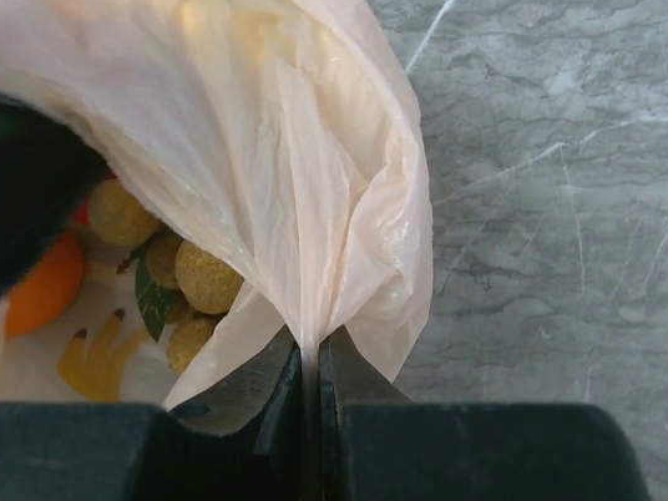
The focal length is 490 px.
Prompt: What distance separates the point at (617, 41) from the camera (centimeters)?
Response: 22.3 centimeters

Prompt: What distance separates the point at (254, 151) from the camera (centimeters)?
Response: 16.3 centimeters

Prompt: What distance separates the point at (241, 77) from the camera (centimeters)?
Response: 17.3 centimeters

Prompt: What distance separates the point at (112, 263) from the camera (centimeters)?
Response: 28.0 centimeters

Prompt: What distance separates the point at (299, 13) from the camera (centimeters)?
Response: 17.7 centimeters

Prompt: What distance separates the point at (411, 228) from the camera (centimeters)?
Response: 14.8 centimeters

